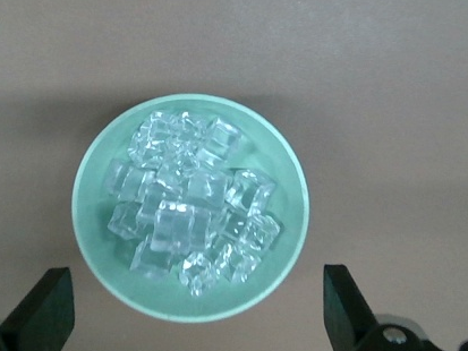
In the approach direction, what's the distance between the fingertips and the ice seen at 188,211 (mm)? A rough figure will do. Answer: 112 millimeters.
Give me the fingertip distance to the bowl seen at 91,183. Report lengths in mm. A rough figure will do. Answer: 117 millimeters.
need to line the fingers up with the ice seen at 188,211, which way, left or right? Answer: Left.
